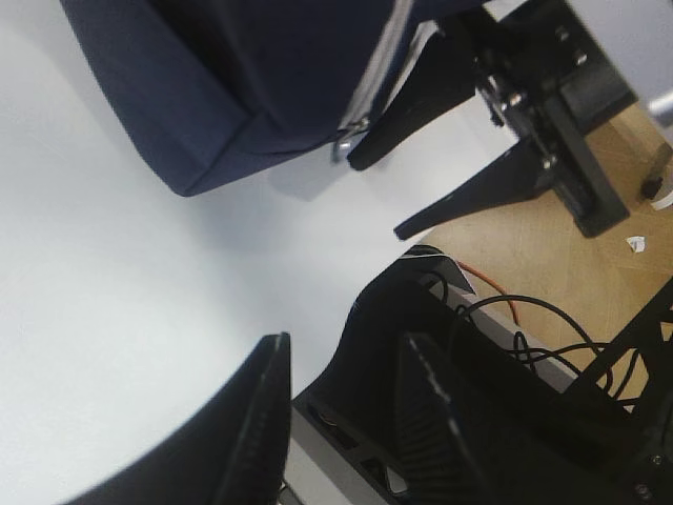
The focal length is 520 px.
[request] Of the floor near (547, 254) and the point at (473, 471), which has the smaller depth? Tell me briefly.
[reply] The closer one is the point at (473, 471).
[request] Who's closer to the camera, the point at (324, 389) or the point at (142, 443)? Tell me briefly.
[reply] The closer one is the point at (142, 443).
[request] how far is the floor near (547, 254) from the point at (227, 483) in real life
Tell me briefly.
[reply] The distance is about 1.375 meters.
